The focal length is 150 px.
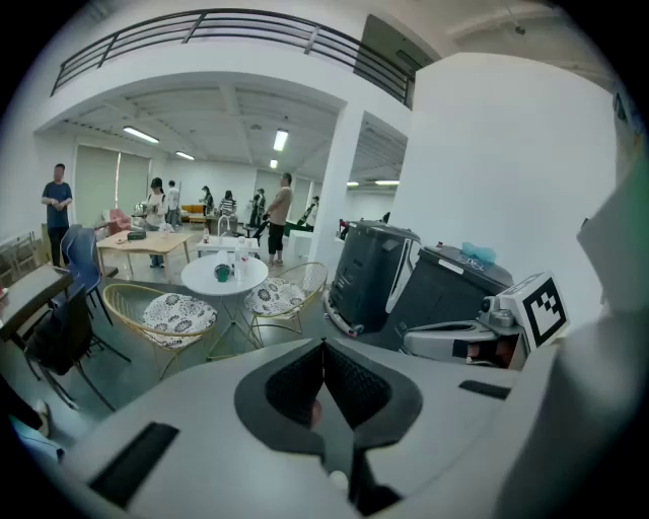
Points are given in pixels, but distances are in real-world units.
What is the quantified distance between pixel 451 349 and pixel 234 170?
6.88 metres

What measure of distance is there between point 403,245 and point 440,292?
0.62 meters

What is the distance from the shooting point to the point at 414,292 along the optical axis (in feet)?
2.83

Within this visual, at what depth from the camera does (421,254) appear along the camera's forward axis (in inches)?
31.17

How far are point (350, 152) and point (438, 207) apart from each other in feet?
3.67

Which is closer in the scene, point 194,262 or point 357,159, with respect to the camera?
point 194,262

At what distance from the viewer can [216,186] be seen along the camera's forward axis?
4.83 meters

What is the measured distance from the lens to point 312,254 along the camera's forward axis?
6.353 feet

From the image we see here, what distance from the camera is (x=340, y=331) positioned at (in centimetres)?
143.9

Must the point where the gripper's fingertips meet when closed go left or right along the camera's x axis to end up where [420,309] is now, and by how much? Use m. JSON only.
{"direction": "right", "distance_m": 0.563}

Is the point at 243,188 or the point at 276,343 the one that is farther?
the point at 243,188

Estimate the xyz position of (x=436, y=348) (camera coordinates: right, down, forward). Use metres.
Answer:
(0.121, 0.094, 0.129)

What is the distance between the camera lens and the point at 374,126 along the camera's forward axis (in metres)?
1.63

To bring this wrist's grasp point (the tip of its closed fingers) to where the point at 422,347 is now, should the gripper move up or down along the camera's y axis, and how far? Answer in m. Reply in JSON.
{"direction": "down", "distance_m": 0.044}

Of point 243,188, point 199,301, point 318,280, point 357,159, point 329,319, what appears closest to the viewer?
point 199,301

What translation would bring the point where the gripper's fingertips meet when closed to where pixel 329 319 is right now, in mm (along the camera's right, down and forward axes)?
(46, 584, 1464)

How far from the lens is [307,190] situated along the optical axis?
584.5 cm

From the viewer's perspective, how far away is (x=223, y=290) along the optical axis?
638 mm

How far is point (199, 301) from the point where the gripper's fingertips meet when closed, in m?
1.00

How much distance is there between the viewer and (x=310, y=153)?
385.5 centimetres

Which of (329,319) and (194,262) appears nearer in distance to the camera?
(194,262)

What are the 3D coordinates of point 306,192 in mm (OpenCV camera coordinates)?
(-699, -2775, 5883)

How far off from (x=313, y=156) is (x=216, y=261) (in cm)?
429.7

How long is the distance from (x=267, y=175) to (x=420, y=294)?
6.40 meters

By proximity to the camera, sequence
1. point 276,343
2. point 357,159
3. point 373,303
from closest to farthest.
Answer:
point 276,343 < point 373,303 < point 357,159

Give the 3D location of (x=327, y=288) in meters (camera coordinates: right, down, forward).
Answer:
(0.044, 0.410, 2.206)

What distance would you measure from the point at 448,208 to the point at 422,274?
3.207ft
